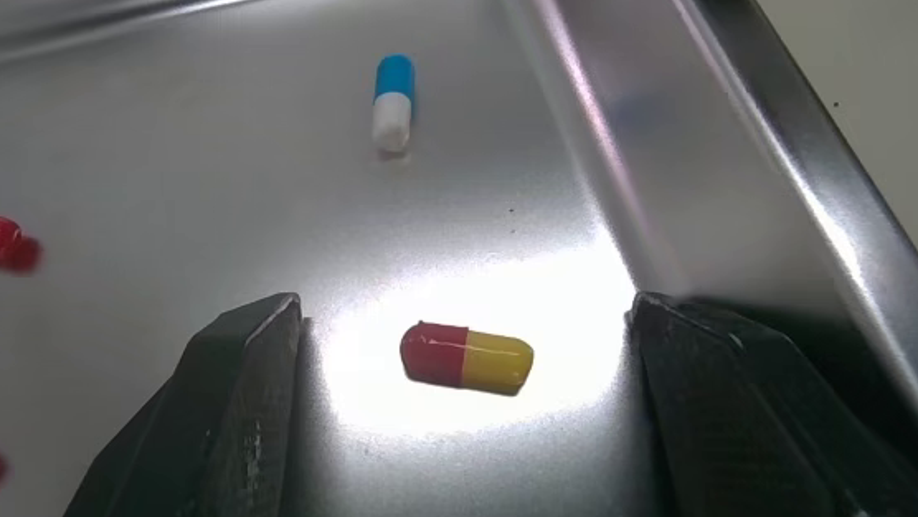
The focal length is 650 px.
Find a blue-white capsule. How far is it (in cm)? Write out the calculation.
Position in the image: (395, 81)
Edges: (391, 152), (396, 55)
Size in the image = sqrt((396 - 391)^2 + (152 - 55)^2) = 97 px
True size ≈ 1.9 cm
Depth = focal length * true size / size in the image = 650 * 1.9 / 97 = 12.7 cm
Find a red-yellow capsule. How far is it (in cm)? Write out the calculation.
Position in the image: (441, 354)
Edges: (402, 348), (531, 367)
Size in the image = sqrt((531 - 402)^2 + (367 - 348)^2) = 130 px
True size ≈ 2.0 cm
Depth = focal length * true size / size in the image = 650 * 2.0 / 130 = 10.0 cm
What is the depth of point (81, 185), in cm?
12.1
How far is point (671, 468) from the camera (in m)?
0.09
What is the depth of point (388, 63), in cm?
12.1
